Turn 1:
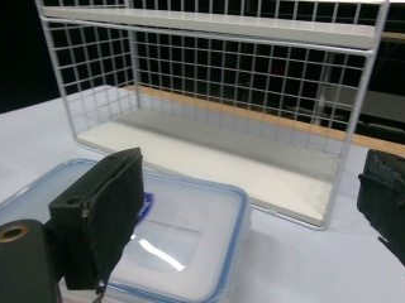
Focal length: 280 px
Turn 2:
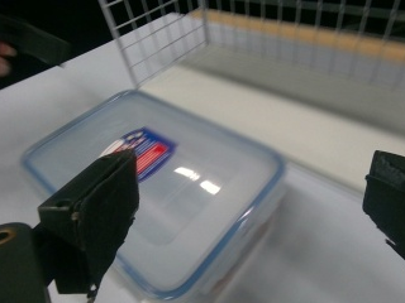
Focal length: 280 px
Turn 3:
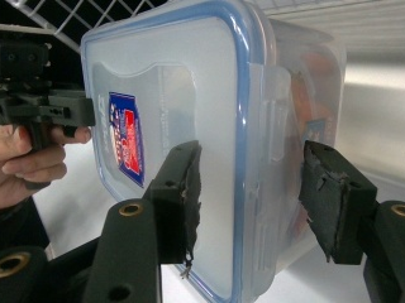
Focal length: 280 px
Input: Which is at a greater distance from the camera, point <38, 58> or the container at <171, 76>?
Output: Point <38, 58> is further.
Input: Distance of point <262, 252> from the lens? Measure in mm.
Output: 95 mm from the camera.
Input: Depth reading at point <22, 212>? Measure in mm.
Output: Estimated at 365 mm.
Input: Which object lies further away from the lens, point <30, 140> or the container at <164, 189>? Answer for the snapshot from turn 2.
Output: Point <30, 140> is farther.
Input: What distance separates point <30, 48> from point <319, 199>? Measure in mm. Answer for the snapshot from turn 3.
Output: Somewhere around 308 mm.
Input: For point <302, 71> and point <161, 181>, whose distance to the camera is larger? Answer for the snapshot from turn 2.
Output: It's point <302, 71>.
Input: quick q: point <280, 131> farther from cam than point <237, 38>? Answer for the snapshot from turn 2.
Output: No.
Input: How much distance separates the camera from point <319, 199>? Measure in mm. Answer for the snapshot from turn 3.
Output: Roughly 84 mm.
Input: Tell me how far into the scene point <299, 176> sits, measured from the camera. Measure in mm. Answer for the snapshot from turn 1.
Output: 361 mm.
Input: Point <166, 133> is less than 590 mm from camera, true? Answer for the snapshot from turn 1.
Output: Yes.
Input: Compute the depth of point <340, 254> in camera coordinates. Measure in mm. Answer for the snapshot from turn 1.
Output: Looks like 264 mm.
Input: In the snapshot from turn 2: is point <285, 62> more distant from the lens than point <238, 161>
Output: Yes.
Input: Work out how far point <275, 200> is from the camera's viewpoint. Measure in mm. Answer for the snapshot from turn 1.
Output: Its depth is about 319 mm.
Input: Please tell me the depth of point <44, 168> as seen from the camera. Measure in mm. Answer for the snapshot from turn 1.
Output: Point <44, 168> sits about 400 mm away.
